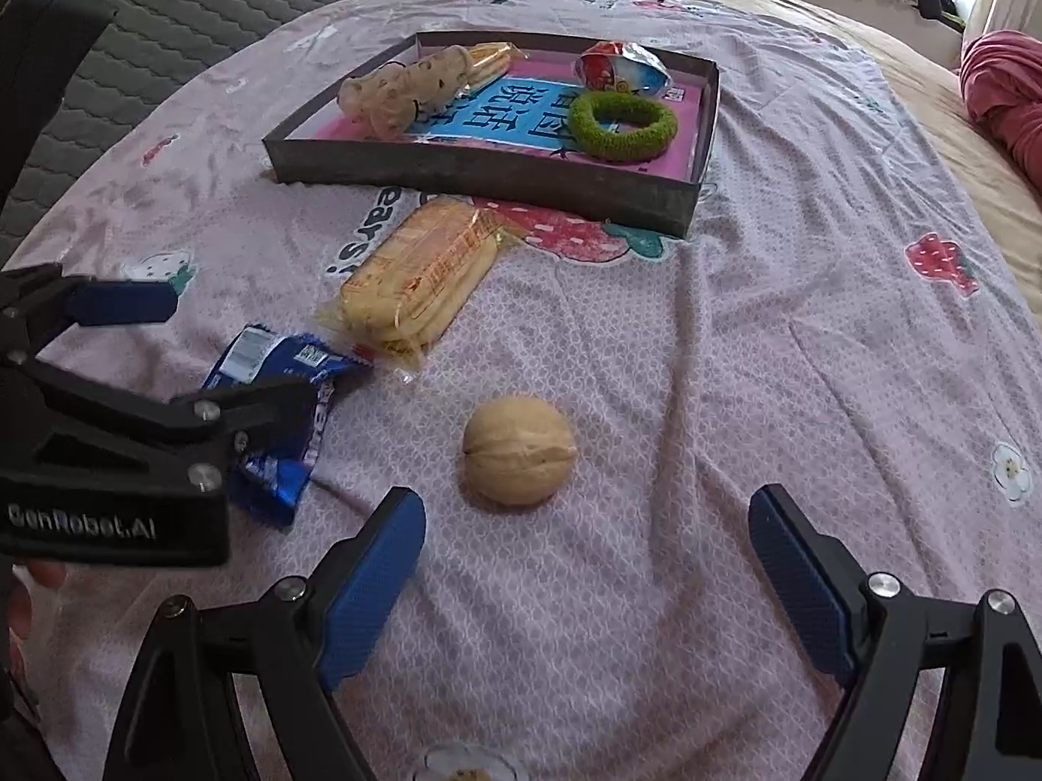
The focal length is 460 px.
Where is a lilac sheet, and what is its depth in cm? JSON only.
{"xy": [783, 366], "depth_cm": 18.3}
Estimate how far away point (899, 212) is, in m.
0.275
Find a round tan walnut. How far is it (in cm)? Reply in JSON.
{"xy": [520, 450], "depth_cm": 12.8}
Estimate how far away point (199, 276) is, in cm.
19.4
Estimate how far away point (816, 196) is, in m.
0.266
